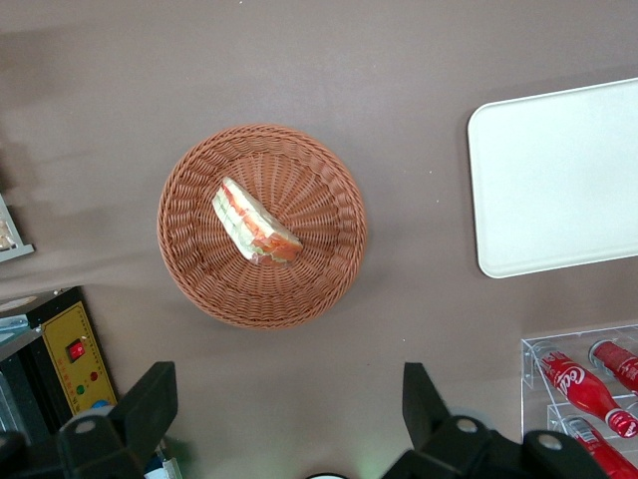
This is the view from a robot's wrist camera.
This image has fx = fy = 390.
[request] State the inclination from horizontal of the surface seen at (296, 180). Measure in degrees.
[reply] 2 degrees
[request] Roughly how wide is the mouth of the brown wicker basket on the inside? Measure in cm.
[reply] 27.4 cm
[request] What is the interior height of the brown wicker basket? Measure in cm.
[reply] 4.5 cm
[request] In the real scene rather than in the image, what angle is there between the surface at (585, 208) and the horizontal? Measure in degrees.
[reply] 0 degrees
